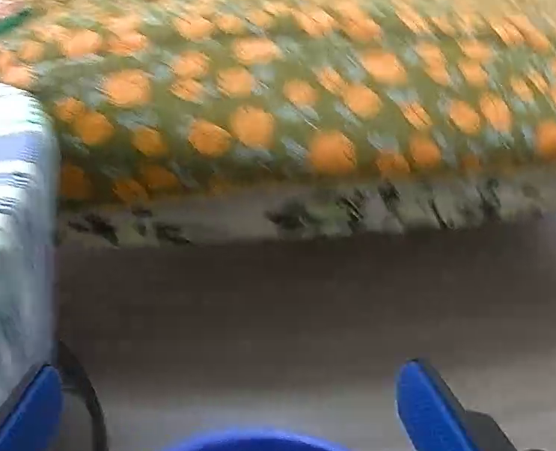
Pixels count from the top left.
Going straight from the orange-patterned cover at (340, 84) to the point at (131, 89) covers 234mm.
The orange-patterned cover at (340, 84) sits 502mm from the camera.
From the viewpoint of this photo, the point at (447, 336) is 726mm away.
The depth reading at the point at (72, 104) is 476mm.
